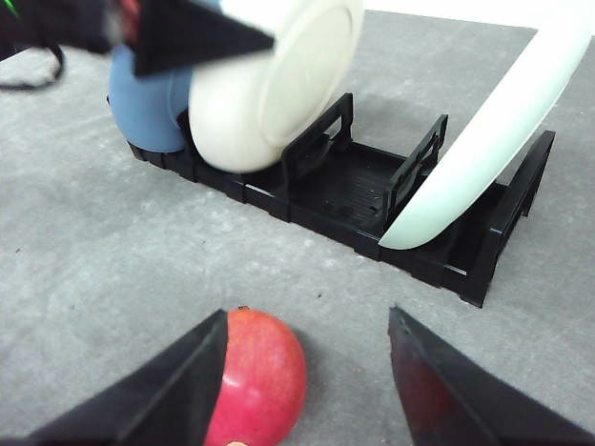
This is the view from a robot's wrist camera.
Give the 3D distance separating the pomegranate at (265, 374) and the point at (28, 160). (Unit: cm) Round it. Return JSON. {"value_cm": 46}
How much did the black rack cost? I can't tell the rack's price from a photo.
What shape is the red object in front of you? It is roughly round, like a ball.
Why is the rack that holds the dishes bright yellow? The rack holding the dishes is black, not bright yellow.
